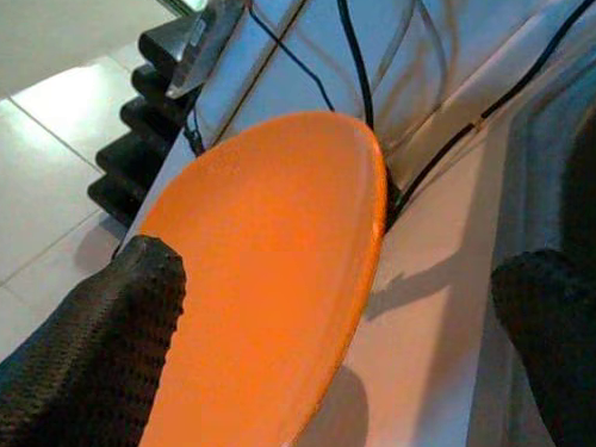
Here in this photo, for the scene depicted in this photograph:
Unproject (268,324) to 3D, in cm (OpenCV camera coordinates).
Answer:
(-1.2, 4.2, 19.7)

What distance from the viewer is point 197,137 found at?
532mm

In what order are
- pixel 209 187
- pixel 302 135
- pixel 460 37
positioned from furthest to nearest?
pixel 460 37, pixel 209 187, pixel 302 135

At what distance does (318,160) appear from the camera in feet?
0.712

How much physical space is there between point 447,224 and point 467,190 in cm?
3.2

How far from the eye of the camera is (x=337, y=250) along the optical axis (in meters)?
0.182

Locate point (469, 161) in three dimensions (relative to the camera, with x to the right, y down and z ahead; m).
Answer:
(0.127, -0.046, 0.346)

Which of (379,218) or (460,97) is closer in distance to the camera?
(379,218)

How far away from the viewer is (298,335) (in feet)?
0.582

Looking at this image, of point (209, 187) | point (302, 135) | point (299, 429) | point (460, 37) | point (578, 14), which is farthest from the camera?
point (460, 37)

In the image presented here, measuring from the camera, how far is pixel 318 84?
17.62 inches

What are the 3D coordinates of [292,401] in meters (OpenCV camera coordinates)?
(-0.002, 0.056, 0.148)

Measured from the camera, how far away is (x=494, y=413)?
14.7 cm

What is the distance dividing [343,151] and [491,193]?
122mm

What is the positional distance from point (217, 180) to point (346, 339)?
0.516ft

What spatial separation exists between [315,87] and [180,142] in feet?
0.596

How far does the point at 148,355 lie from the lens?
8.0 cm

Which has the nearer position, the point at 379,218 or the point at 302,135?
the point at 379,218

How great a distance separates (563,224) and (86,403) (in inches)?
8.44

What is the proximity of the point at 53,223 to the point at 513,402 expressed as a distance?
33.79 inches

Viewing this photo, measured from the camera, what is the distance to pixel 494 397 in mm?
152

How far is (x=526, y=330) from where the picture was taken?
0.276 feet

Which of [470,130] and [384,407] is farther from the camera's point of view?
[470,130]
